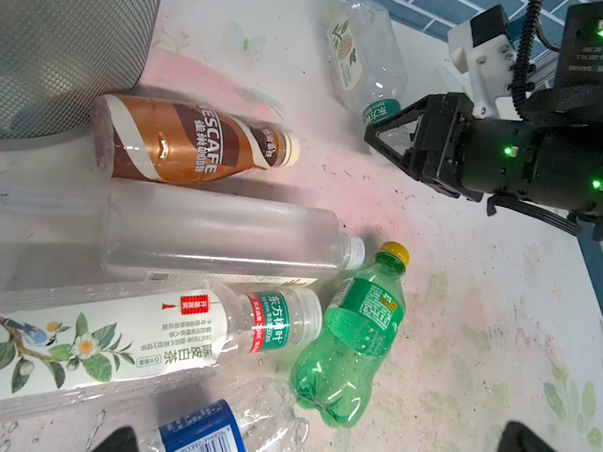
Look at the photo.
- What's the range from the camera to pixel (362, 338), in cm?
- 28.6 centimeters
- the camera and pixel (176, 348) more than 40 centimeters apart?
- nope
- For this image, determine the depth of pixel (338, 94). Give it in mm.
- 440 millimeters
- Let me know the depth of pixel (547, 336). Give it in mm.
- 498 millimeters
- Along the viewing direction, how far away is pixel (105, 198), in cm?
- 28.5 centimeters
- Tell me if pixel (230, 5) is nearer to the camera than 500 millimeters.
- yep
